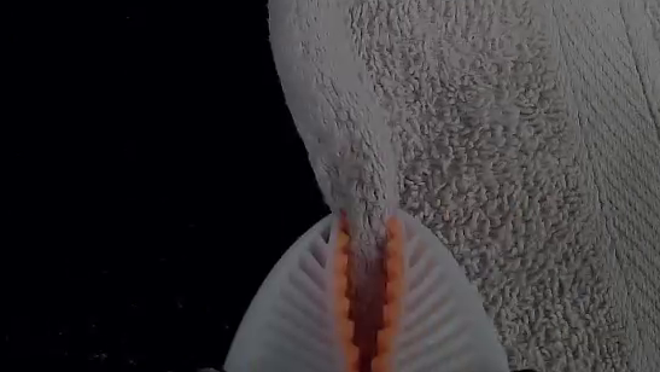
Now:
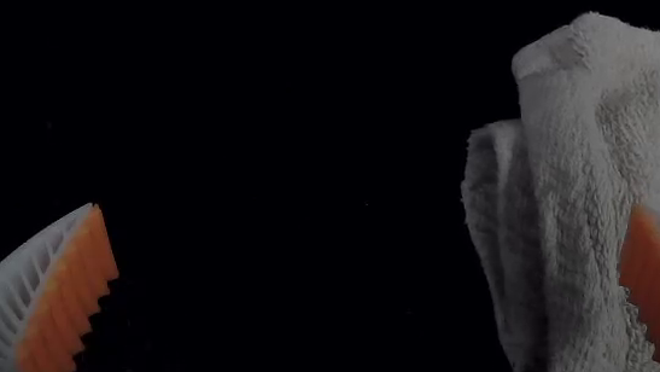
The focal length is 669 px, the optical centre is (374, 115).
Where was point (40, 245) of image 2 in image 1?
on the gripper
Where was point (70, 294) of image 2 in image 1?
on the gripper
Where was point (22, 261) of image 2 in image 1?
on the gripper
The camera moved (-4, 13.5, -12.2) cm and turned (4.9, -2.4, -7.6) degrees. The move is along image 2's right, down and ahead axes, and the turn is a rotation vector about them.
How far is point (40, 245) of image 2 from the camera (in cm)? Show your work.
Match in image 1: it moves with the camera, so can't triangulate
Depth by eye: about 10.6 cm
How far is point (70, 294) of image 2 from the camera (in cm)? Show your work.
Match in image 1: it moves with the camera, so can't triangulate
Depth by eye: about 10.5 cm
